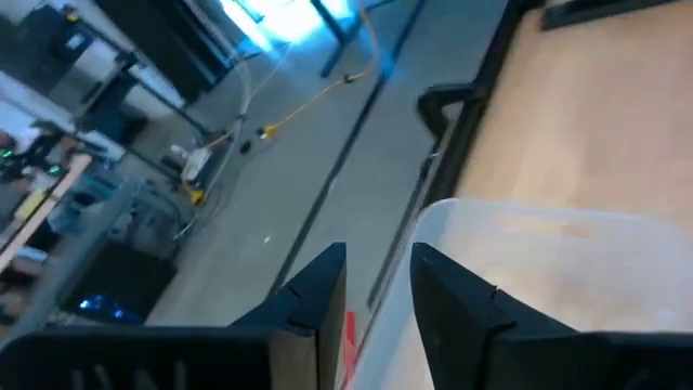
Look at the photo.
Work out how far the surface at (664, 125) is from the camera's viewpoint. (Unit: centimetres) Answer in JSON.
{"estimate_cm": 26}
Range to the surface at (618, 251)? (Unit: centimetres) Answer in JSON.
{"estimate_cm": 24}
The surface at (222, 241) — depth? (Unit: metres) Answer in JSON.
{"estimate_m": 2.26}
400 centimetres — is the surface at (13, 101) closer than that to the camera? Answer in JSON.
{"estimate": true}
